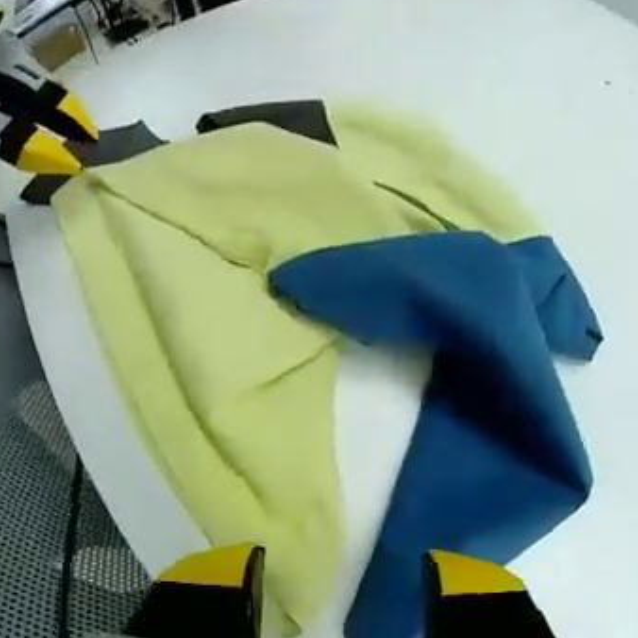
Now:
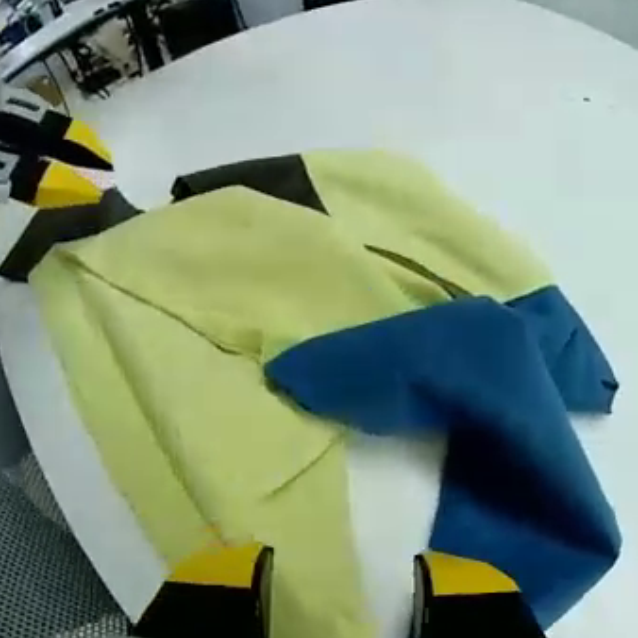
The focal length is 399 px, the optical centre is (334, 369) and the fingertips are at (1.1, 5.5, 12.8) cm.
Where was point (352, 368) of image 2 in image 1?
[349, 281]
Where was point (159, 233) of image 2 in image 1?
[180, 160]
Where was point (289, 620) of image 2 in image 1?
[266, 514]
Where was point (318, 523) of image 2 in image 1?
[302, 418]
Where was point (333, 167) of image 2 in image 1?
[351, 113]
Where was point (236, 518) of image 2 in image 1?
[225, 411]
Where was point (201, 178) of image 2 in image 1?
[226, 115]
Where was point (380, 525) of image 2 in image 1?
[361, 428]
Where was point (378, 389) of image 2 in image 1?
[372, 302]
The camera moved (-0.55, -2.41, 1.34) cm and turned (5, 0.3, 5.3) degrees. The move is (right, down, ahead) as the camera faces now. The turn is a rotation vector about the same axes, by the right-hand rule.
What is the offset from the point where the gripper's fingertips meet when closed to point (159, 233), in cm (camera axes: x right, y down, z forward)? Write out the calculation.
In image 1: (180, 160)
Lens distortion: too large to triangulate
Estimated depth ~ 21.5 cm
Right of the camera ~ -10.6 cm
Down from the camera ~ -8.3 cm
Offset = (right, down, depth) - fingertips = (-10.6, -8.3, 21.5) - (1.1, 5.5, 12.8) = (-11.7, -13.8, 8.7) cm
Is that point where the fingertips would close? no
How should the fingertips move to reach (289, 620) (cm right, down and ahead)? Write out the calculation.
In image 1: (266, 514)
Lens distortion: too large to triangulate
Estimated depth ~ 13.5 cm
Right of the camera ~ -1.8 cm
Down from the camera ~ 9.9 cm
Offset = (right, down, depth) - fingertips = (-1.8, 9.9, 13.5) - (1.1, 5.5, 12.8) = (-2.9, 4.4, 0.7) cm
Is that point where the fingertips would close? no
